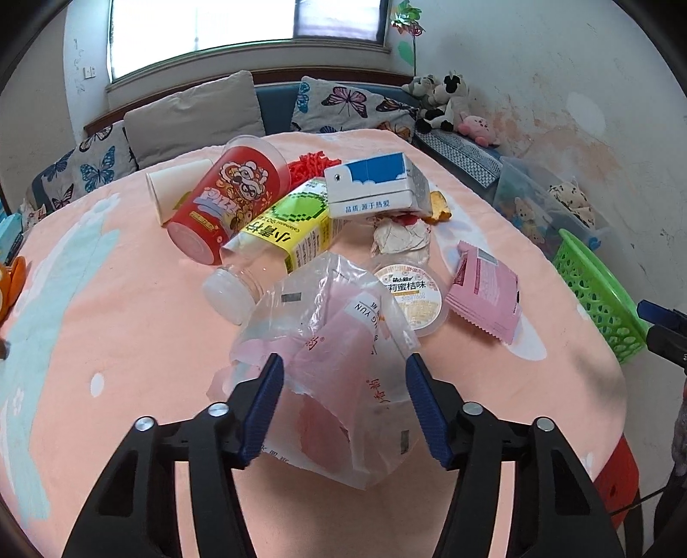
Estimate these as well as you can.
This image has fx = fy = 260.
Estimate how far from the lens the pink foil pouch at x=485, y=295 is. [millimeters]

about 163 mm

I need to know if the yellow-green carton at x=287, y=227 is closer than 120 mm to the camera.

no

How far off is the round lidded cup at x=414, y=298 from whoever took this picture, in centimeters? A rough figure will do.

about 17 cm

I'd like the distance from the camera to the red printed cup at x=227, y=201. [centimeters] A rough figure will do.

about 20 cm

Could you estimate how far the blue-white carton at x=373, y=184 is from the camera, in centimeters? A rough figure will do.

about 17 cm

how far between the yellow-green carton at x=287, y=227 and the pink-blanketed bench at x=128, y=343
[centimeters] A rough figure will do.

about 17 cm

